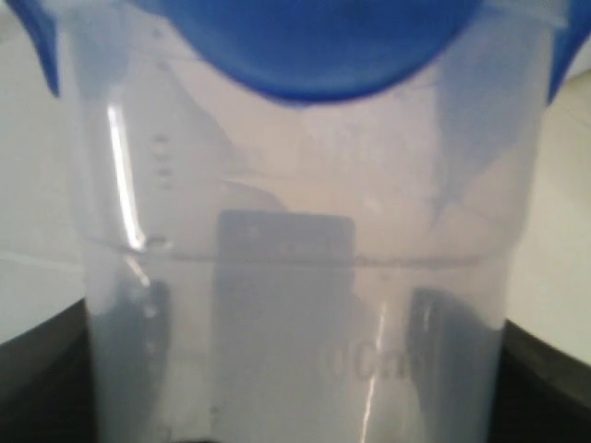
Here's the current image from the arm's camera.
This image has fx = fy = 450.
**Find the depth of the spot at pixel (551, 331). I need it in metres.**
I'd estimate 0.255m.

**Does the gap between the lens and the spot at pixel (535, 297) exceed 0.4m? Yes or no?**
No

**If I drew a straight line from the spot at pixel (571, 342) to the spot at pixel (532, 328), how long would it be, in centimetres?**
2.1cm

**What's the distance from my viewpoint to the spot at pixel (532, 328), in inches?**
Close to 10.4in.

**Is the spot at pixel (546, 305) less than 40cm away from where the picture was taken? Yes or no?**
Yes

